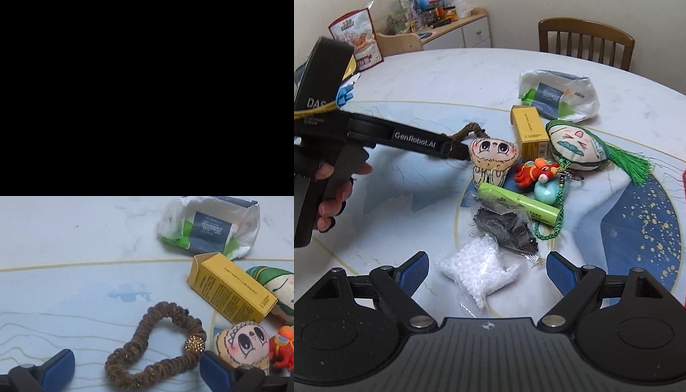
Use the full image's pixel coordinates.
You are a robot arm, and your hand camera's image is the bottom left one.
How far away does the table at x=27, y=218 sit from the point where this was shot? Around 0.262 m.
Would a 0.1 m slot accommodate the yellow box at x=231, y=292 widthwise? Yes.
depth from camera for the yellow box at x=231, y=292 Approximately 0.193 m.
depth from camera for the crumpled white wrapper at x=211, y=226 Depth: 0.237 m.
